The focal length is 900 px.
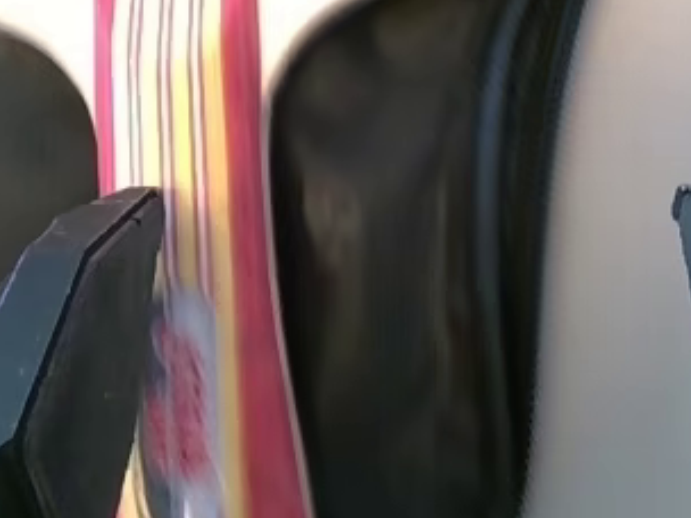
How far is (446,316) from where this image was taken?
140 millimetres

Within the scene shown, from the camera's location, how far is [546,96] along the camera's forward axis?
14.4 centimetres

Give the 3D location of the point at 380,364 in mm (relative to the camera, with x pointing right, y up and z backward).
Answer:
(5, -16, -140)

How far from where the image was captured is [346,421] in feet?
0.459

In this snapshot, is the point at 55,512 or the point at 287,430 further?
the point at 287,430

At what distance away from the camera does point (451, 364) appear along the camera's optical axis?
0.140 metres

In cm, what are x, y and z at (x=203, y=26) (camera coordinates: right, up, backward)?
(-2.2, 3.7, -13.8)

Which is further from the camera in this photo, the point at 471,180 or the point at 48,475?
the point at 471,180

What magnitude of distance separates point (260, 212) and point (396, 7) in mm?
42

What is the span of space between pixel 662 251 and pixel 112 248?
0.088m

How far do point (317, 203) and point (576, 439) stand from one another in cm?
5.4

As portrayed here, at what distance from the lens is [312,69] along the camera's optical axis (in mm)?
145

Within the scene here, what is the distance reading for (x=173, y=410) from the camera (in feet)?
0.433

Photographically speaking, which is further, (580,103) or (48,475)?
(580,103)

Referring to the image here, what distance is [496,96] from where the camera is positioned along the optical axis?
0.142 metres

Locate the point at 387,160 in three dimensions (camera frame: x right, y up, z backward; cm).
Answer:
(0.7, 1.6, -14.4)

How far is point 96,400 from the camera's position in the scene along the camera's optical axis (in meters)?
0.097

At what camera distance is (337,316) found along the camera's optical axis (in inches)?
5.58

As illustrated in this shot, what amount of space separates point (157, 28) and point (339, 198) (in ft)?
0.129

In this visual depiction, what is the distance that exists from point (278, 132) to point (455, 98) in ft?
0.096
